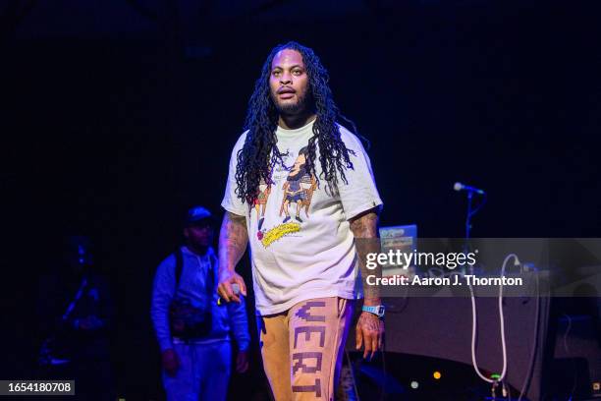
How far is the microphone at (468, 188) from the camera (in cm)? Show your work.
Opposite edges: (453, 187), (484, 191)
Actual size parallel to the image plane ≈ 29.6 cm
Apparent size = √((484 - 453)² + (191 - 187)²) = 31 px
Focal length ≈ 760 px
Depth = focal length · actual size / apparent size = 760 · 29.6 / 31 = 725.7 cm
